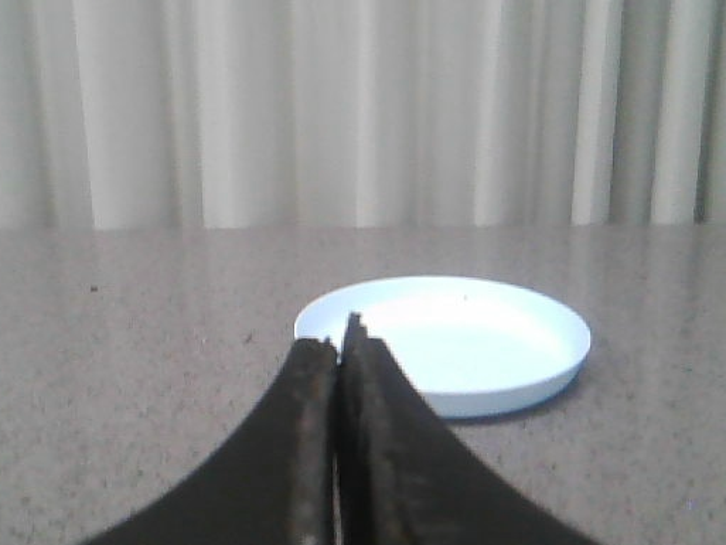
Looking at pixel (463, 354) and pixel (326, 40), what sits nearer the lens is pixel (463, 354).
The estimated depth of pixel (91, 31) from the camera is 714mm.
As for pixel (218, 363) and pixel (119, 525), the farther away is pixel (218, 363).
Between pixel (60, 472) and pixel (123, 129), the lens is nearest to pixel (60, 472).
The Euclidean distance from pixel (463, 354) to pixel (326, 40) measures 419mm.
